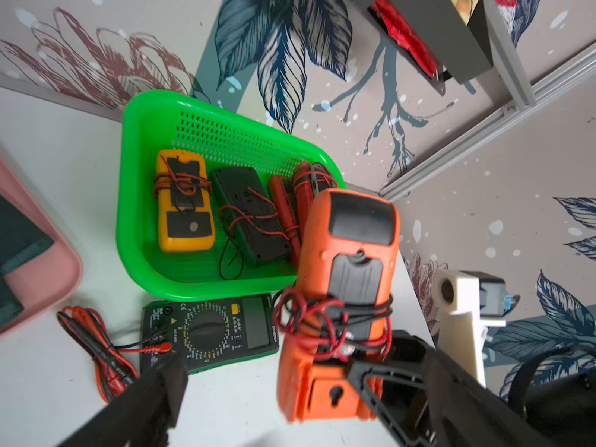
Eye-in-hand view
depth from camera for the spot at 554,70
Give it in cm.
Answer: Approximately 53.0 centimetres
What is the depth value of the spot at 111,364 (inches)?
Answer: Approximately 9.9 inches
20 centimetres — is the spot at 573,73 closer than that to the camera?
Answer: No
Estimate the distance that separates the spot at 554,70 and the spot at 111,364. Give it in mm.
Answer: Approximately 912 millimetres
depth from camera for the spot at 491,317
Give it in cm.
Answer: Approximately 19.8 centimetres
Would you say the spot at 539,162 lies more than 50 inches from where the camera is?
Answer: No
